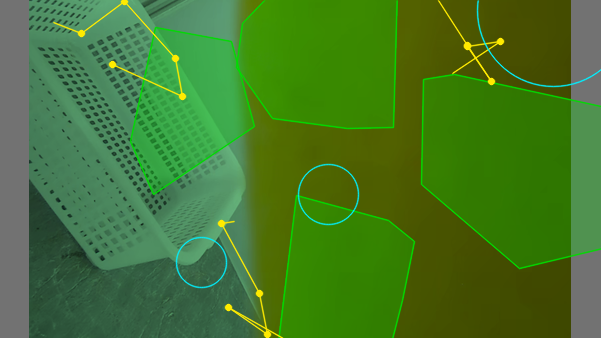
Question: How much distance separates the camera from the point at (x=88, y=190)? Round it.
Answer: 0.40 metres

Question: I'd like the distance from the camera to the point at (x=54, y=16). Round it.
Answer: 0.49 metres

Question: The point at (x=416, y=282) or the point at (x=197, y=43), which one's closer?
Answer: the point at (x=416, y=282)

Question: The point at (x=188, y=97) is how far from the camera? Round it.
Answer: 0.60 metres

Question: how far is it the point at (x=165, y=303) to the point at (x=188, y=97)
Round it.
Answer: 0.28 metres

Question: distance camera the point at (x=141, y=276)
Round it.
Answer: 0.51 metres

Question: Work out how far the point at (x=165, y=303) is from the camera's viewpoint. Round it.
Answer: 0.52 metres

